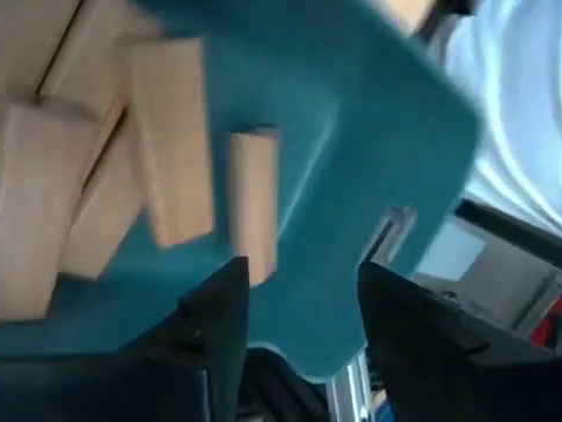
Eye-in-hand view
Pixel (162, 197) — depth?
15.0 centimetres

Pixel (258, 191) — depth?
18.0 centimetres

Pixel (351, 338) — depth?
19.0 centimetres

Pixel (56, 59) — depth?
12.1 centimetres

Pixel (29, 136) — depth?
11.7 centimetres

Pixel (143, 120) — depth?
13.3 centimetres

